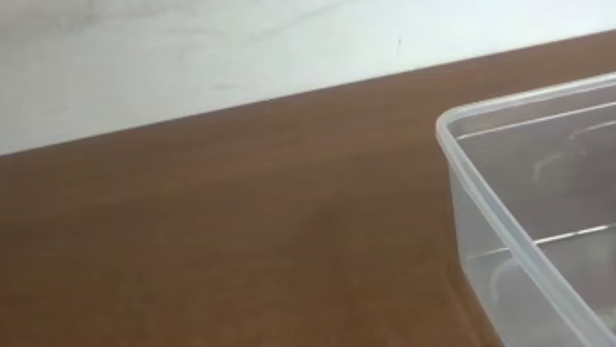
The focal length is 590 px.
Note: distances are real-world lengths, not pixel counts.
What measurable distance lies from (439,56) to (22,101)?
433 millimetres

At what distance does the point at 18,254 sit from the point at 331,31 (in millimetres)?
357

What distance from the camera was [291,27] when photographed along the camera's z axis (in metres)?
0.586

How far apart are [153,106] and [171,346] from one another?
33.0 cm

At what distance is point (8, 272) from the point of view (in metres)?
0.425

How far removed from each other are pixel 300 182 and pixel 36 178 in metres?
0.270

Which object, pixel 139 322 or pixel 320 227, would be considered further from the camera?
pixel 320 227

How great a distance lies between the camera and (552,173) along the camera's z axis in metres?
0.340

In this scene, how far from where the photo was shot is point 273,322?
0.340m

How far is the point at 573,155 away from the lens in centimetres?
33.5

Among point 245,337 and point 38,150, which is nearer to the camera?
point 245,337

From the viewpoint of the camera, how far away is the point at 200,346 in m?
0.331

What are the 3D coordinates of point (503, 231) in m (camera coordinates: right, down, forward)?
(0.079, 0.023, 0.240)

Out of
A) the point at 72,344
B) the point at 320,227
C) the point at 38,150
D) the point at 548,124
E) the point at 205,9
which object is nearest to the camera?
the point at 548,124

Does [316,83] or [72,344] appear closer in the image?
[72,344]

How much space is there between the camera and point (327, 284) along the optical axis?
0.360 metres

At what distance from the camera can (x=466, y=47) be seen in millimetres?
618

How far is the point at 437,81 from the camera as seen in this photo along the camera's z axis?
0.585 m

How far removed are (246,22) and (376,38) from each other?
0.132m

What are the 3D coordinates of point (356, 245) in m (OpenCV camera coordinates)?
(0.032, 0.048, 0.389)

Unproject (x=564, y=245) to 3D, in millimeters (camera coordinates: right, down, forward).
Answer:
(155, 44, 360)

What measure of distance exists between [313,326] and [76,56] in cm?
39.1

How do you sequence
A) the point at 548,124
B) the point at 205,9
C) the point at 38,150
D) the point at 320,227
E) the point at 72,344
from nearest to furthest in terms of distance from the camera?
1. the point at 548,124
2. the point at 72,344
3. the point at 320,227
4. the point at 205,9
5. the point at 38,150
